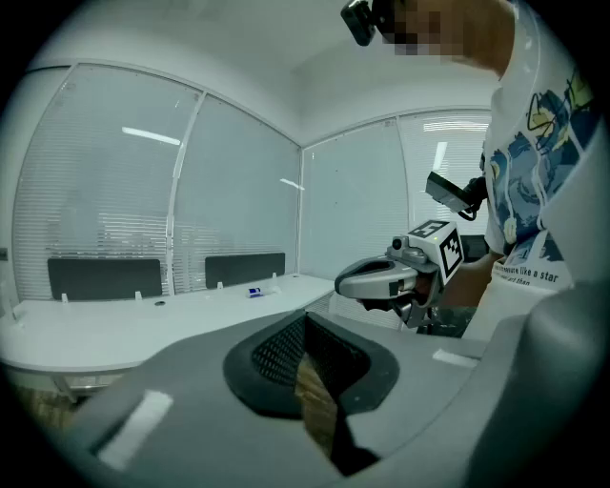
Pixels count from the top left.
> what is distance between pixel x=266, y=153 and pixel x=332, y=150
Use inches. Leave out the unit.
28.6
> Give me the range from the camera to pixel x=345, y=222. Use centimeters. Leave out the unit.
136.8
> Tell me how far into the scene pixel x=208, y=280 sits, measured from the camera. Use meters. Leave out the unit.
0.933
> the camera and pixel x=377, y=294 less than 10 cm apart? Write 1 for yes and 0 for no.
0
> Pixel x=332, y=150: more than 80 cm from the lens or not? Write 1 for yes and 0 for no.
1
